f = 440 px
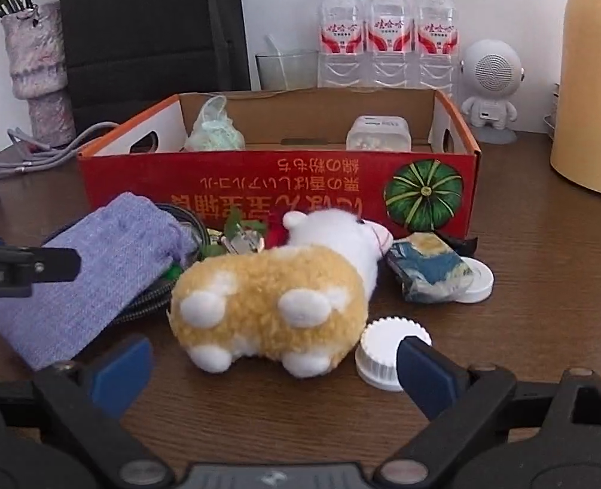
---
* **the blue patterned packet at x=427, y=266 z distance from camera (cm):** 25.7
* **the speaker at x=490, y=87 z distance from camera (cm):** 49.8
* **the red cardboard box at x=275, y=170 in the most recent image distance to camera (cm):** 31.8
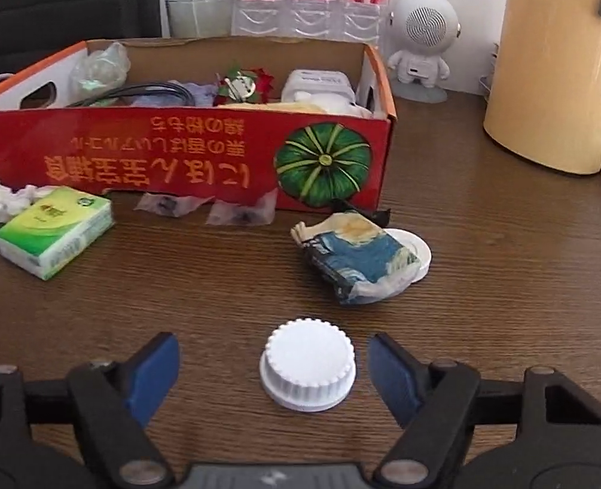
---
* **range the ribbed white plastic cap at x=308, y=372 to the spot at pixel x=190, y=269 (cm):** 10.1
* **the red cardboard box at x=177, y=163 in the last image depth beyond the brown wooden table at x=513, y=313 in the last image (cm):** 4.9
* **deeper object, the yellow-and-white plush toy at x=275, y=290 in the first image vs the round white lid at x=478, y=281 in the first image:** round white lid
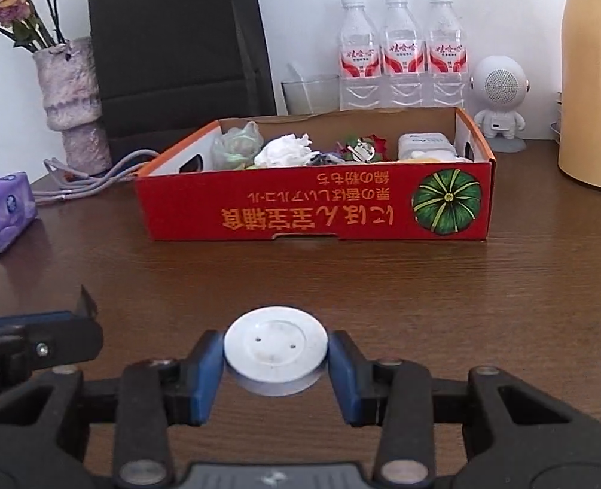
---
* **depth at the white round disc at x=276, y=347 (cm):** 14.6
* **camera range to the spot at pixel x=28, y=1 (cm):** 50.9
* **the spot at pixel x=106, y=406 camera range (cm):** 8.6
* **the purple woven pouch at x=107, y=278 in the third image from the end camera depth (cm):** 24.9
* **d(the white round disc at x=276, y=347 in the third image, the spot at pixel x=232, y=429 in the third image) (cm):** 9.9
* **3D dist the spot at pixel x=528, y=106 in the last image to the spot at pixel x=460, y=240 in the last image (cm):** 37.8
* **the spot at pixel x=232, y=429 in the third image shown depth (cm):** 21.8
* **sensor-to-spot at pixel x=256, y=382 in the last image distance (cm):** 13.6
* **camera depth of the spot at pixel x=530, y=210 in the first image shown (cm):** 36.4
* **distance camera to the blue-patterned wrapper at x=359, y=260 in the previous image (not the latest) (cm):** 22.0
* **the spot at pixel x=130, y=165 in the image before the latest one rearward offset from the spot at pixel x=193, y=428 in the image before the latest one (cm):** 11.2
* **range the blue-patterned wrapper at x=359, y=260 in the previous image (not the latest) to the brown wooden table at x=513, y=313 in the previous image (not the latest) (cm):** 9.4
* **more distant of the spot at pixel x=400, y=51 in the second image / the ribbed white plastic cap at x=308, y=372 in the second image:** spot at pixel x=400, y=51 in the second image
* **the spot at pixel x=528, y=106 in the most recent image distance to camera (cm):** 59.5
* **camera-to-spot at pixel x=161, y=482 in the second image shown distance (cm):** 5.3
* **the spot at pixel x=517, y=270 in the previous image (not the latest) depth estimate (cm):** 25.4
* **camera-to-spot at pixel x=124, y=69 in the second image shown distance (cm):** 42.1
